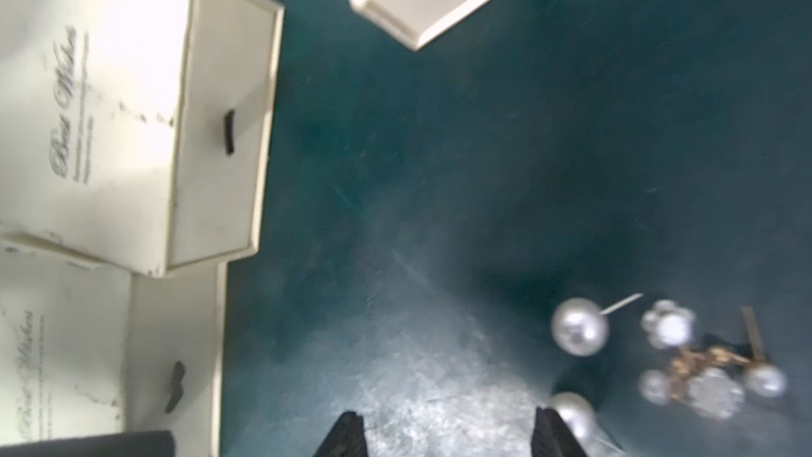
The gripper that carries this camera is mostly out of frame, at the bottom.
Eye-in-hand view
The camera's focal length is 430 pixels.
### What's the hand-relative offset to the box at (130, 64) (centimeters)? Use signs: + is right and up and forward.
(-8.4, 6.5, 5.9)

